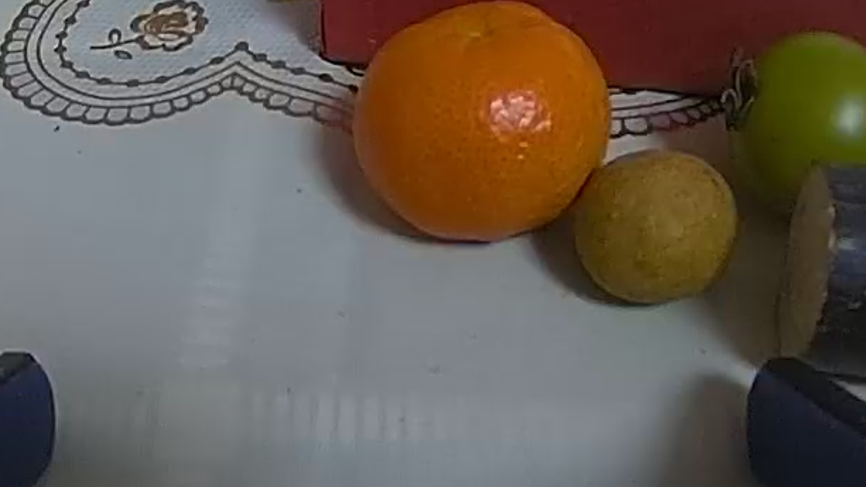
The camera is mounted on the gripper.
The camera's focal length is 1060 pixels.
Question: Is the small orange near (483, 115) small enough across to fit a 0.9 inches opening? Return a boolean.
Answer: False

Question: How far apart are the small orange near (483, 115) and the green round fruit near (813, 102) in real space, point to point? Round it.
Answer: 2 inches

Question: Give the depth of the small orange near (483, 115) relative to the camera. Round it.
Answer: 7 inches

